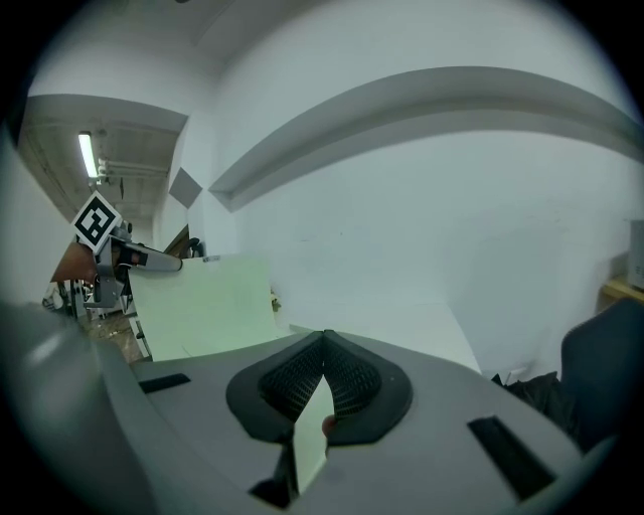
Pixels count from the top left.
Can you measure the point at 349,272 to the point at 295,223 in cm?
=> 32.0 centimeters
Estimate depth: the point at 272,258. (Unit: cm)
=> 76.1 centimeters
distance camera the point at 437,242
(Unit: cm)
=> 41.4 centimeters
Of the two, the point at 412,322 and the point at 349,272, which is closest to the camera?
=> the point at 412,322
